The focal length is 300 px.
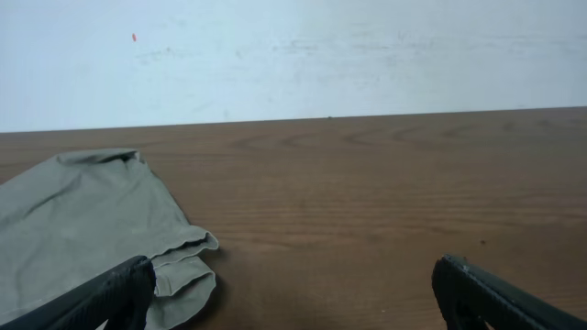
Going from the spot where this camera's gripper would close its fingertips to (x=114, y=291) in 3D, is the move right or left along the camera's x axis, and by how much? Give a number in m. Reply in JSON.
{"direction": "left", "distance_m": 0.045}

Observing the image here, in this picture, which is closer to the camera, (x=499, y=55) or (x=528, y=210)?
(x=528, y=210)

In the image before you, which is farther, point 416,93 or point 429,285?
point 416,93

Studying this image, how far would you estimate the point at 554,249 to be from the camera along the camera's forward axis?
0.320 m

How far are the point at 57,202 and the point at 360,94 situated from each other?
1.720ft

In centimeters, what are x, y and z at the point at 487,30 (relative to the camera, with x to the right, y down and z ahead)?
(37.5, -26.3, 57.5)

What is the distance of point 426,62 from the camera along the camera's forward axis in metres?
0.595

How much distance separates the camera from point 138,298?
86 millimetres

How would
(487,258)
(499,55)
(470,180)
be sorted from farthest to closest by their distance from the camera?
1. (499,55)
2. (470,180)
3. (487,258)

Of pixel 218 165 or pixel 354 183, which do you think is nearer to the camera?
pixel 354 183

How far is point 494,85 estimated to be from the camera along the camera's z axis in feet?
2.090

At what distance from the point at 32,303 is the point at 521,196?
0.523m

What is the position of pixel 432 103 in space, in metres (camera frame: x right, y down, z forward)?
(0.297, -0.135, 0.642)

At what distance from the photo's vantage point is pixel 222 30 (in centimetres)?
52.4

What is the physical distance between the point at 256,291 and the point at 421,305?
0.493 ft

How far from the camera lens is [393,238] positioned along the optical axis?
33.5 centimetres

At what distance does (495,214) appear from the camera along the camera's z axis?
368 millimetres

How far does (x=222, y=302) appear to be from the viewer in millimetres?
268

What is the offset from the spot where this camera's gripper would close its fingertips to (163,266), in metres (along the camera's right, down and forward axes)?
(-0.099, 0.043, 0.130)

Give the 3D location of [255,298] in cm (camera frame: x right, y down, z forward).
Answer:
(-3.7, 12.2, 27.2)

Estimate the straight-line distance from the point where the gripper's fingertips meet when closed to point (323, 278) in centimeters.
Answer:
21.2

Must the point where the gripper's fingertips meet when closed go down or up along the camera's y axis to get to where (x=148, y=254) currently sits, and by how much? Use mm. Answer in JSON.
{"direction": "down", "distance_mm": 37}

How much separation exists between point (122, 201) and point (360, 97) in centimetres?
47.7

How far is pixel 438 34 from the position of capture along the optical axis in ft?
1.867

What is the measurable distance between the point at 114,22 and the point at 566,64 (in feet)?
2.940

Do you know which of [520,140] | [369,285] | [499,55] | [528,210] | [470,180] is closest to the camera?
[369,285]

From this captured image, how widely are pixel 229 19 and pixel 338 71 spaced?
0.728ft
